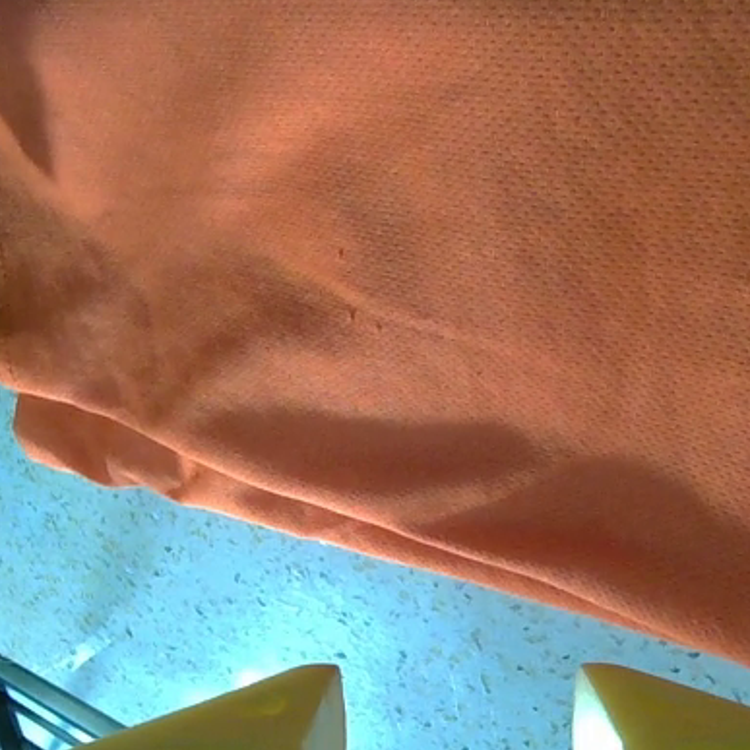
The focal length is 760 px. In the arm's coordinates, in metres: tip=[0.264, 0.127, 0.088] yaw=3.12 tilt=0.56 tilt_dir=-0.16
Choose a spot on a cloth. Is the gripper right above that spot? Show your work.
Cloth: at (613, 285)
Spot straight below the gripper: (647, 479)
Offset right in the image ≈ -0.010 m
Offset up in the image ≈ 0.038 m
Image right, in the arm's axes = (cos(yaw), sin(yaw)) = (cos(3.12), sin(3.12)) = (-1.000, 0.022)
Image up, in the arm's axes = (-sin(yaw), cos(yaw)) = (-0.022, -1.000)
Move = offset right · image right + offset up · image up = -0.010 · (-1.000, 0.022) + 0.038 · (-0.022, -1.000) = (0.009, -0.038) m
Goal = tip + move = (0.264, 0.127) + (0.009, -0.038) = (0.273, 0.089) m
Distance to move = √(0.009² + (-0.038)²) = 0.039 m
Lined up (within 0.02 m)? 0.039 ≥ 0.02, so no
